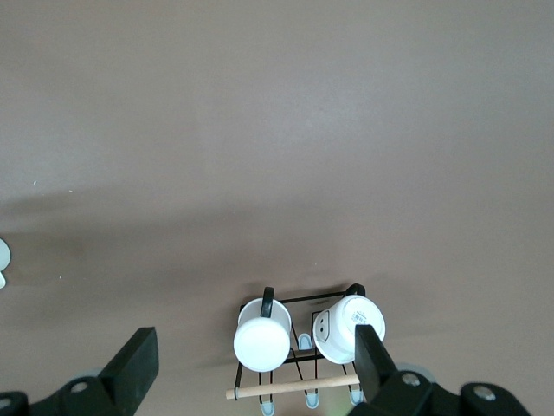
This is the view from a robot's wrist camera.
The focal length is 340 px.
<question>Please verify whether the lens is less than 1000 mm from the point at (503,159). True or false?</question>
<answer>True</answer>
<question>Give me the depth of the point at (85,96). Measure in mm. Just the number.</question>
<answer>589</answer>
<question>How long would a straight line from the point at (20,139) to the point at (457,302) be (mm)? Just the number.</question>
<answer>878</answer>
